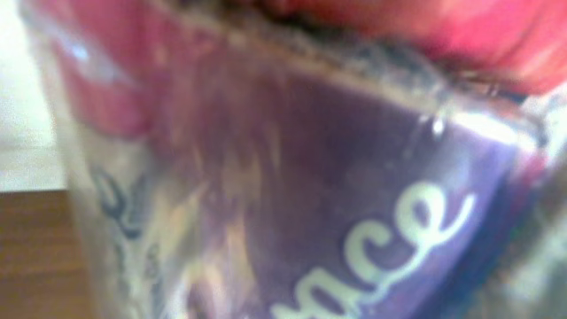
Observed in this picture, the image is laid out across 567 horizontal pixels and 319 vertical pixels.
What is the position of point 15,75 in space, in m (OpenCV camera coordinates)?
(-0.319, -0.100, 0.338)

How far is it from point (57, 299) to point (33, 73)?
327mm

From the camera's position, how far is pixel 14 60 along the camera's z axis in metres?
0.32

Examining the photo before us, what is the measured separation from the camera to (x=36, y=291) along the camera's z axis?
1.406 feet

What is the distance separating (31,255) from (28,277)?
0.118 ft

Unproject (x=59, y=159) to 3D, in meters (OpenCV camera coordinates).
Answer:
(-0.366, 0.000, 0.464)

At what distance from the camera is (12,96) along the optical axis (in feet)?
1.18

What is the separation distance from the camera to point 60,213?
50.4cm

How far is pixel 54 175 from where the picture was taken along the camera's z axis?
494 mm

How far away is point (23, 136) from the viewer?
413 mm

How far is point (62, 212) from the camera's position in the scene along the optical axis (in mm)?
506

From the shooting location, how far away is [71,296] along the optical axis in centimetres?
43.3

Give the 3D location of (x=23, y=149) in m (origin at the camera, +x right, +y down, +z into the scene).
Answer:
(-0.397, -0.017, 0.434)

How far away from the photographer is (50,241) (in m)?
0.47
